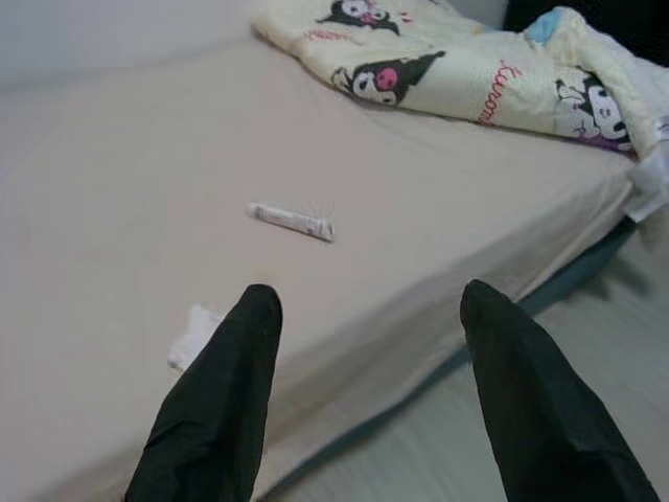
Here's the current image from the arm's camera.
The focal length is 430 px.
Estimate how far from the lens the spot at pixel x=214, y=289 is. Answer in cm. 54.2 cm
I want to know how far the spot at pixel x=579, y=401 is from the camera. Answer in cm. 6.6 cm
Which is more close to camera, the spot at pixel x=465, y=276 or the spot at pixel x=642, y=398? the spot at pixel x=465, y=276
